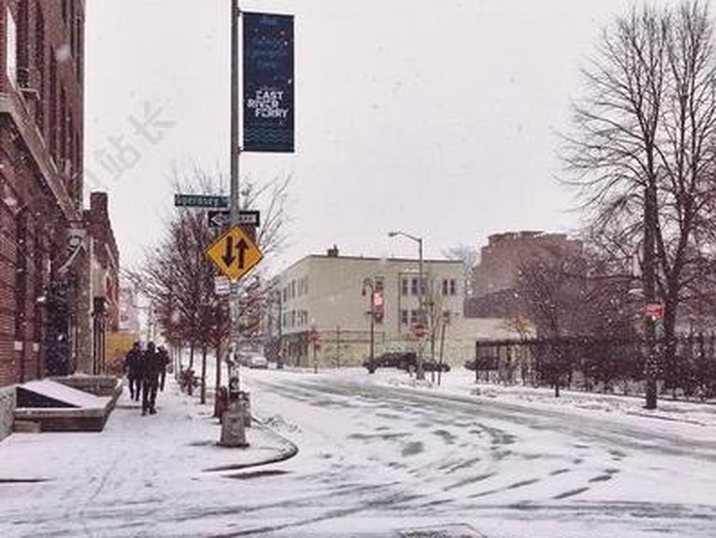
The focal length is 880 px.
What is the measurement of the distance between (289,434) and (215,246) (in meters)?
5.44

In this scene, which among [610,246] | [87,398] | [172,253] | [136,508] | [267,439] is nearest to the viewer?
[136,508]

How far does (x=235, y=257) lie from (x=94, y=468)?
13.9ft

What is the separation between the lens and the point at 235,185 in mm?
15829

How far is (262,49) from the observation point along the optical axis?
15.7 metres

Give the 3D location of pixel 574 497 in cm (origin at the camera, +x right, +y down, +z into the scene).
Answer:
(265, 279, 1056)

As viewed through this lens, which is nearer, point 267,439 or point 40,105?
point 267,439

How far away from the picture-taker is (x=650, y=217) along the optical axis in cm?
3151

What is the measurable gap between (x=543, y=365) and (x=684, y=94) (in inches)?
535

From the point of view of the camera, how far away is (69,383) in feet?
82.0

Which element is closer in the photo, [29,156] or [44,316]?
[29,156]

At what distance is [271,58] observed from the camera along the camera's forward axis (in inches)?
623

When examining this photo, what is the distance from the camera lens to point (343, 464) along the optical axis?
13.7m

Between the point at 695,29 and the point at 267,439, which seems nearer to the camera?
the point at 267,439

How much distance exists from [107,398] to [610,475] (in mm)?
14434

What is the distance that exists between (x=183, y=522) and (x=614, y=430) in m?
13.8

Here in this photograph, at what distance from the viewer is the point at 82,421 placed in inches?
704

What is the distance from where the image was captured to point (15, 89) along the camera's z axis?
57.6 ft

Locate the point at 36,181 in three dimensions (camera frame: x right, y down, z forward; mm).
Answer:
(-7538, -2035, 21002)

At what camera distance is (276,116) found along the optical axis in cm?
1585

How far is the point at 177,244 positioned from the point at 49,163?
7.61m

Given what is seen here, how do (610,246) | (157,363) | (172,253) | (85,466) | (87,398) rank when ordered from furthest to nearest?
(610,246) > (172,253) > (157,363) > (87,398) > (85,466)

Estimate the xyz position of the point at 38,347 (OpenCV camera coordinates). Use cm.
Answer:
(-794, 196, 2195)
